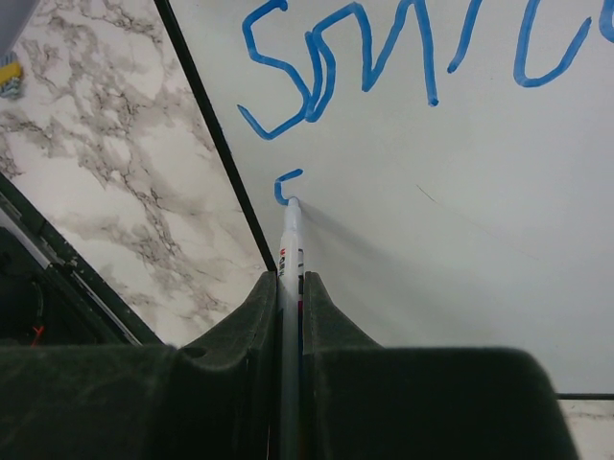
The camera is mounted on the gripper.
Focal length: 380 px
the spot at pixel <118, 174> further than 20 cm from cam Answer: Yes
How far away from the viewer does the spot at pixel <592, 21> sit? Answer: 12.1 cm
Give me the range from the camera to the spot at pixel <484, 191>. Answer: 16.4 cm
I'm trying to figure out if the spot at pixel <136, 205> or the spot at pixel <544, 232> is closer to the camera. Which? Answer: The spot at pixel <544, 232>
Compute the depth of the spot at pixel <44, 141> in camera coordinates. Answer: 41.5 cm
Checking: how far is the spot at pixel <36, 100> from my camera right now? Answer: 42.3 cm
